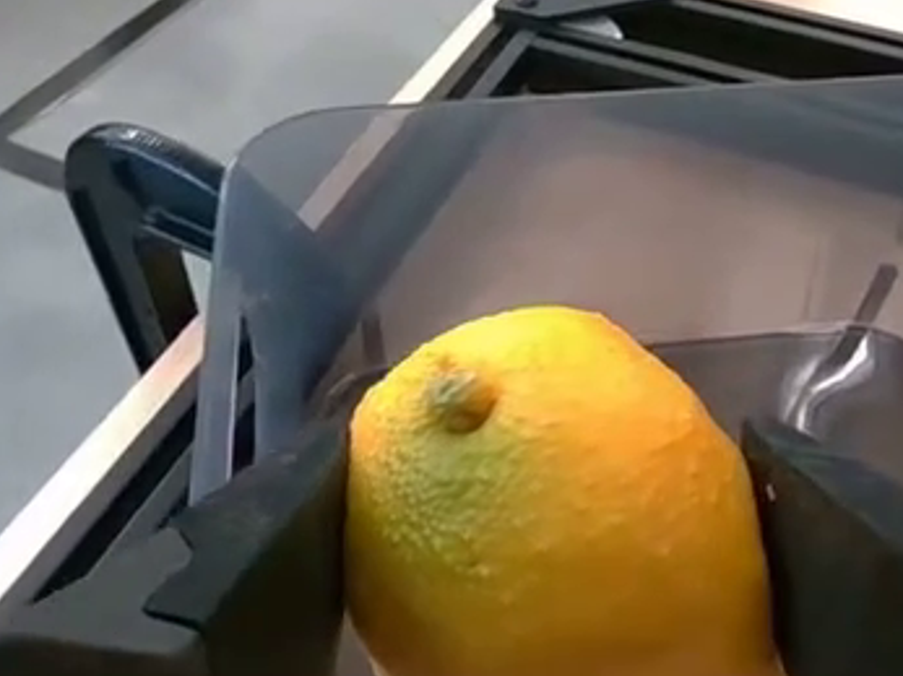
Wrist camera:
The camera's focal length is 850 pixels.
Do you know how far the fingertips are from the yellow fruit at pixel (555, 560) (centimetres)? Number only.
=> 2.8
